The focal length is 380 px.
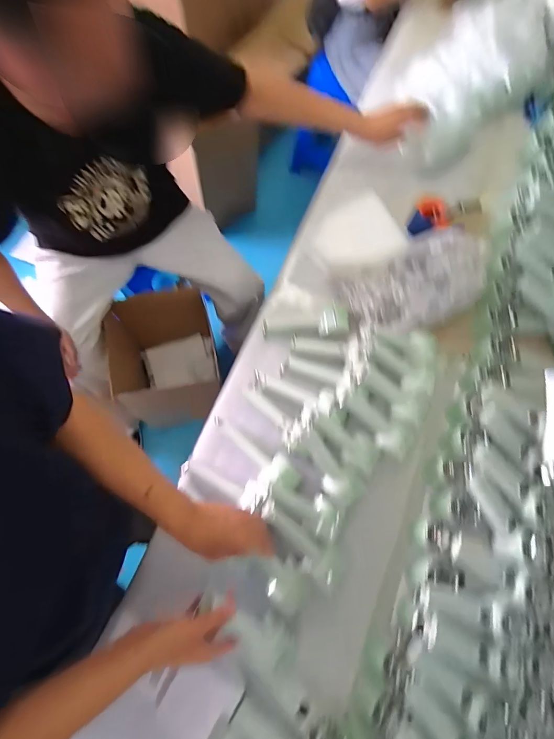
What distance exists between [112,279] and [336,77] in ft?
3.714

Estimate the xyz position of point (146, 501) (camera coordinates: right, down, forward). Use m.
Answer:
(-0.170, 0.172, 0.501)

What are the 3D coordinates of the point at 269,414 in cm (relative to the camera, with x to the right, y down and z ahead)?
(-1.4, 8.4, 71.4)

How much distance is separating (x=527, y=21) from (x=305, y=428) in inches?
51.01

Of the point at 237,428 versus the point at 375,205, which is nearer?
the point at 237,428

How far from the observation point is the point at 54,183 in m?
0.754

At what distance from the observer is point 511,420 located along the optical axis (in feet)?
2.345

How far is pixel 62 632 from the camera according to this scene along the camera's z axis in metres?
0.428

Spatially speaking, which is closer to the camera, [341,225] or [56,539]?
[56,539]

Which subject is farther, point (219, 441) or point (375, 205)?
point (375, 205)

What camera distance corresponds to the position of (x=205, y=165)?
1.286 m

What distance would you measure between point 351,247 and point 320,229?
3.43 inches

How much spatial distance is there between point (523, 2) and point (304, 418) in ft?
4.254

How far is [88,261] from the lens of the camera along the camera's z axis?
0.979 metres

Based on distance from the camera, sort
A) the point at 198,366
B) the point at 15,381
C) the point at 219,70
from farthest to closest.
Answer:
the point at 198,366, the point at 219,70, the point at 15,381

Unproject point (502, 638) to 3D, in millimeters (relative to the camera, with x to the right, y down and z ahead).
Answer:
(349, 415, 592)

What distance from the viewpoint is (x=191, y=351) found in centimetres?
133.9

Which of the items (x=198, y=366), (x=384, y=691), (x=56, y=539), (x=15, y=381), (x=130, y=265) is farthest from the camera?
(x=198, y=366)

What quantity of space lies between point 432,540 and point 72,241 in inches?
42.81

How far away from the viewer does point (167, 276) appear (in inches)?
44.36

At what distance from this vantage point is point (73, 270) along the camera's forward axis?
96.9cm

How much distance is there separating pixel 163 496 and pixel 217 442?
206 mm

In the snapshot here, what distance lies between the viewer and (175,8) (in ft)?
4.808
